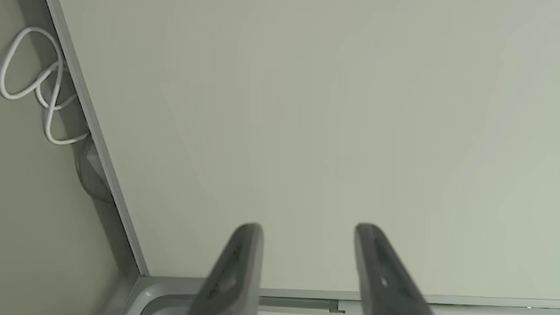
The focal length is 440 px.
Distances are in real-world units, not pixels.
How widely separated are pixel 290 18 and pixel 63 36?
35.2cm

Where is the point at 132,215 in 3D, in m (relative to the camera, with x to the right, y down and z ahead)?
(-0.288, 0.116, 0.877)

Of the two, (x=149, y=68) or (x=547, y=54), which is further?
(x=149, y=68)

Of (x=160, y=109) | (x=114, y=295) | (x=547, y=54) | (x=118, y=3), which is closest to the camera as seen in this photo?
(x=547, y=54)

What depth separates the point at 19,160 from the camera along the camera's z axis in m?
0.712

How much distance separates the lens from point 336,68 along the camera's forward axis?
673mm

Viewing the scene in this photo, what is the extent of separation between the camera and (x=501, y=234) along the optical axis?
756 millimetres

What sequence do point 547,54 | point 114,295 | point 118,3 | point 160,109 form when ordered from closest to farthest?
point 547,54, point 118,3, point 160,109, point 114,295

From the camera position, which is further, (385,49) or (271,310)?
(271,310)

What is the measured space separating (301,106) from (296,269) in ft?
1.157

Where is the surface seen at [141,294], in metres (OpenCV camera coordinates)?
(-0.294, 0.293, 0.928)

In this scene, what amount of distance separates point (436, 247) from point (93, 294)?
68.4cm

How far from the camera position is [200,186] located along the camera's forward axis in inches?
32.12

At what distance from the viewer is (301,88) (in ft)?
2.283

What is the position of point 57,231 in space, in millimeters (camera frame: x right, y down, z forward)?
(-389, 132, 789)

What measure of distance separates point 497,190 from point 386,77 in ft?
0.927

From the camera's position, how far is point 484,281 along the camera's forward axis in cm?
81.3

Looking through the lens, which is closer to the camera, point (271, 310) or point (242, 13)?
point (242, 13)

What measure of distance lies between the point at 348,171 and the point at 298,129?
114mm

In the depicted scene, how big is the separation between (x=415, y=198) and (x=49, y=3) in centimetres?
65.5

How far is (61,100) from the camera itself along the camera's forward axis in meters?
0.810

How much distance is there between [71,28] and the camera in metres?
0.714

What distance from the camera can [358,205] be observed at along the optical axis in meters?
0.781
